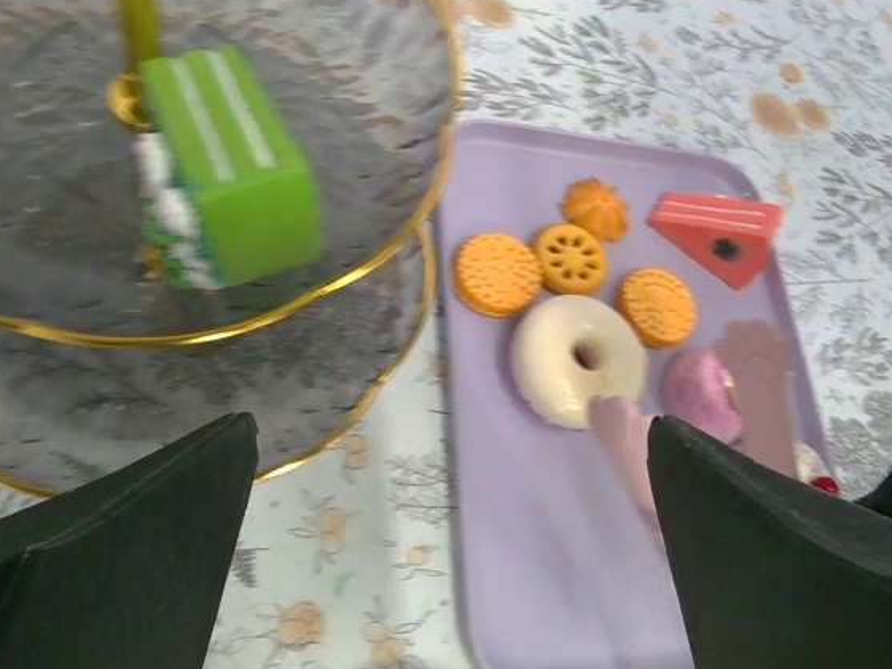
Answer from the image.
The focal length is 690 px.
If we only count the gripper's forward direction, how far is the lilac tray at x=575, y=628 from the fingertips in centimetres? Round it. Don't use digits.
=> Two centimetres.
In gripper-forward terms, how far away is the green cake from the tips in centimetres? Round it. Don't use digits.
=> Six centimetres.
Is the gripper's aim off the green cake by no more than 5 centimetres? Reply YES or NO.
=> NO.
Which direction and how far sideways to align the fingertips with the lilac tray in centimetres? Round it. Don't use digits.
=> Five centimetres to the right.
